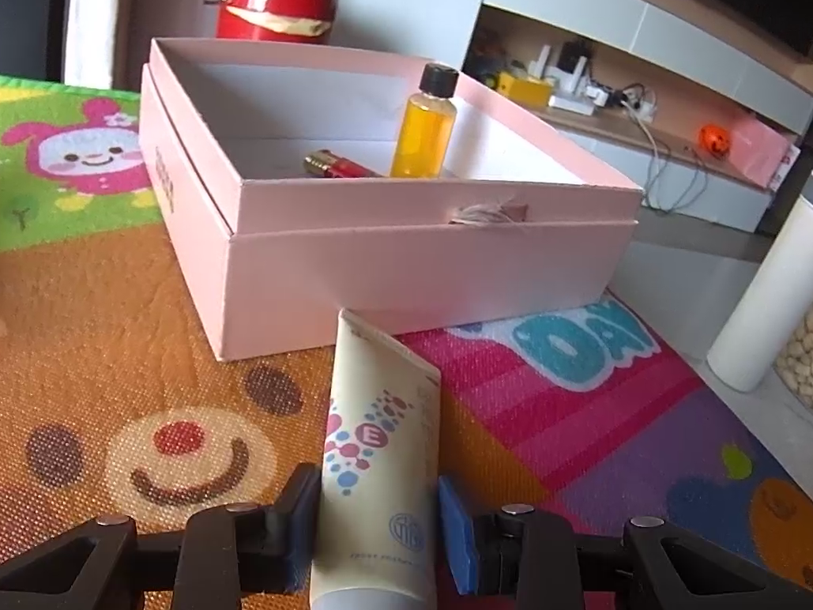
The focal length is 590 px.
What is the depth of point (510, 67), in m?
1.923
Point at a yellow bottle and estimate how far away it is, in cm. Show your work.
Position in the image: (425, 132)
Edges: (403, 117), (452, 130)
Size in the image = sqrt((452 - 403)**2 + (130 - 117)**2) = 51 px
Actual size ~ 2.9 cm
Distance = focal length * actual size / size in the image = 590 * 2.9 / 51 = 33.5 cm
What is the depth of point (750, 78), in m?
1.871
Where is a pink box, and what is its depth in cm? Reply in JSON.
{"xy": [423, 262], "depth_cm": 21.8}
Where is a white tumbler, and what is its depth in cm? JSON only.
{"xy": [783, 286], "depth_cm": 45.3}
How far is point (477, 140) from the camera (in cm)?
36.1
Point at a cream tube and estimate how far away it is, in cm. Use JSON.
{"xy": [380, 460], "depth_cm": 14.9}
